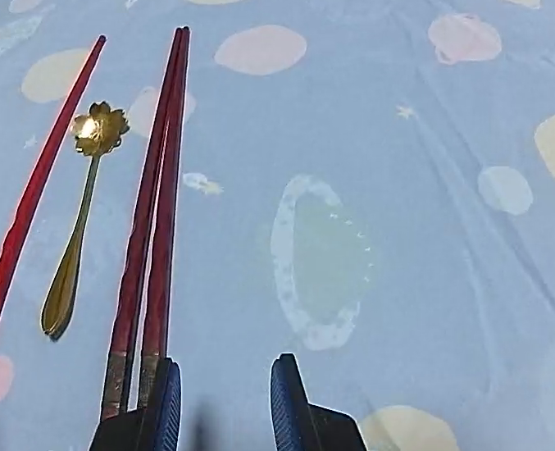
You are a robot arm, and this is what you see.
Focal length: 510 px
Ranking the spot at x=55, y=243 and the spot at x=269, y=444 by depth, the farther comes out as the spot at x=55, y=243.
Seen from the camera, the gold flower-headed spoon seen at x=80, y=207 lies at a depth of 21cm.
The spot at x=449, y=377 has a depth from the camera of 15cm.
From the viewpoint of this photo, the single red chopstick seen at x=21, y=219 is 21cm away.
